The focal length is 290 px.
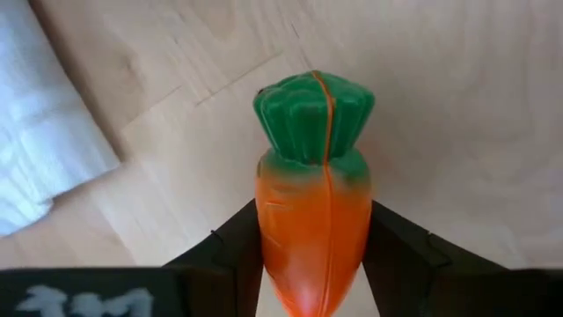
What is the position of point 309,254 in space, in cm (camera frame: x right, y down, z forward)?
(0.7, 2.5, 7.5)

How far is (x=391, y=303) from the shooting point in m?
0.07

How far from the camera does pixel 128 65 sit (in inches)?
4.84

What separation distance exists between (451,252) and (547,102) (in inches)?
2.39

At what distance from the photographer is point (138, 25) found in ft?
0.38

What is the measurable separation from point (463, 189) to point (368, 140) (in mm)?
37

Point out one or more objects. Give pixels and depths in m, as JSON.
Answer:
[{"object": "carrot", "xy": [312, 211], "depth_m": 0.073}, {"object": "wooden table", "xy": [457, 106], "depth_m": 0.092}]

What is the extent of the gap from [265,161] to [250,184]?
0.153ft

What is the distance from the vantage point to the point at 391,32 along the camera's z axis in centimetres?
9.1

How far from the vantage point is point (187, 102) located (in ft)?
0.39

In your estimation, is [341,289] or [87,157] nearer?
[341,289]

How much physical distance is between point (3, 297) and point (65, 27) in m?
0.13

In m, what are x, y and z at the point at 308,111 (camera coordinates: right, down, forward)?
(0.006, -0.011, 0.067)

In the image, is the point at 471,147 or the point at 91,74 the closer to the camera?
the point at 471,147

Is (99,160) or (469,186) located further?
(99,160)

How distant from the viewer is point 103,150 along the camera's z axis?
13.1 cm

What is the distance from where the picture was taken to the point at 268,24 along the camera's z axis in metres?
0.10

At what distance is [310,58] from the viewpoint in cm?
10.0
